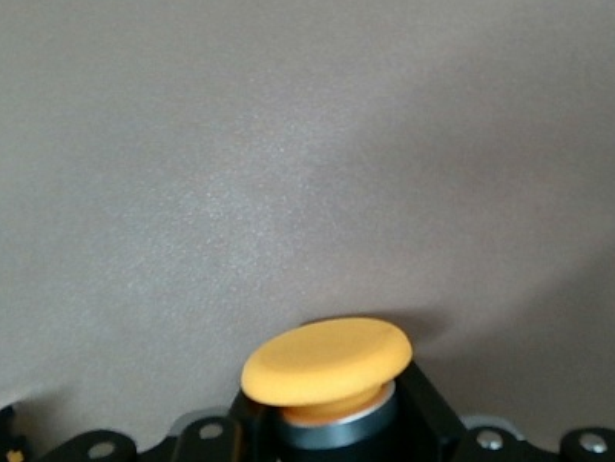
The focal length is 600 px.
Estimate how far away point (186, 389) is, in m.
0.167
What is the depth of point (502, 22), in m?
0.153
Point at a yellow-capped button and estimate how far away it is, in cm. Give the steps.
Location: (322, 370)
Endpoints: (244, 392), (409, 347)
Size in the image = sqrt((409 - 244)**2 + (392 - 347)**2) = 171 px
Actual size ~ 3.8 cm
Distance = focal length * actual size / size in the image = 600 * 3.8 / 171 = 13.3 cm
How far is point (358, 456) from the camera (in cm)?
12.3
